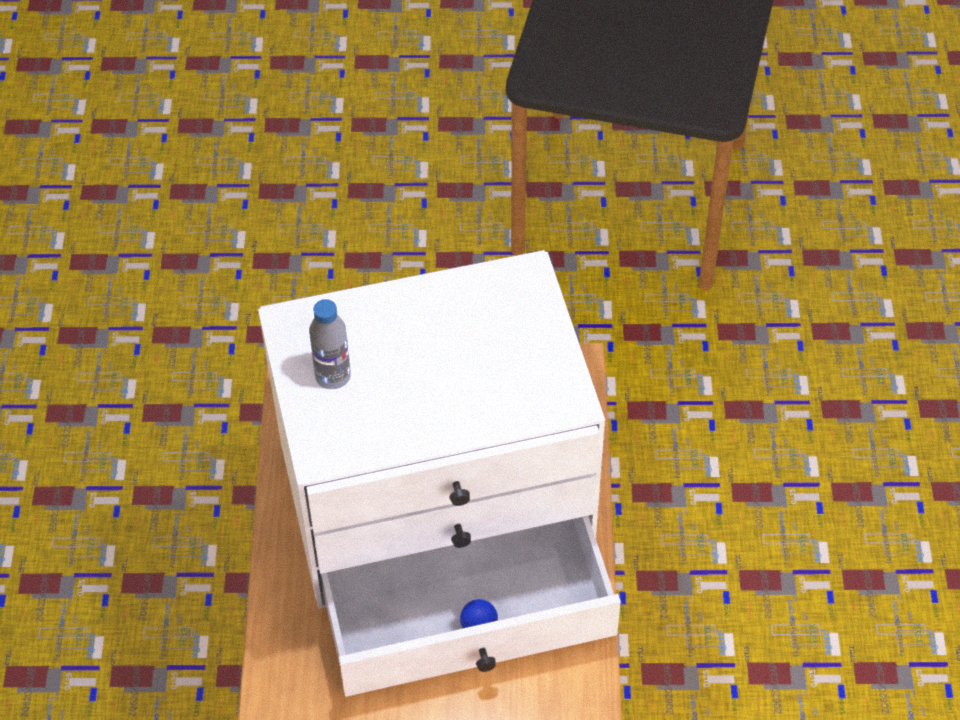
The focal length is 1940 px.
In three-dimensional space, how far apart are the ball @ (478, 613) and the bottle @ (329, 346)?
a. 0.45 metres
b. 0.92 metres
Answer:
a.
Distance of the bottle @ (329, 346) from the lens?
a. 2.47 metres
b. 1.62 metres
c. 3.75 metres
Answer:
a.
Check which of the point at (815, 6) and the ball @ (478, 613) is farther from the camera.
a. the ball @ (478, 613)
b. the point at (815, 6)
Answer:
b.
What's the depth to the point at (756, 14)?
a. 23.91 metres
b. 3.62 metres
c. 6.79 metres
d. 12.75 metres
Answer:
b.
Where along the depth axis is the point at (346, 588), counting from the camera?
a. 2.73 metres
b. 1.57 metres
Answer:
a.
How far do you reckon the point at (583, 478) is from the point at (457, 202)?
a. 0.69 metres
b. 1.46 metres
c. 3.09 metres
d. 0.32 metres
Answer:
b.
From where the camera stands, is the point at (457, 202) or the point at (583, 478) closer?
a. the point at (457, 202)
b. the point at (583, 478)
Answer:
b.
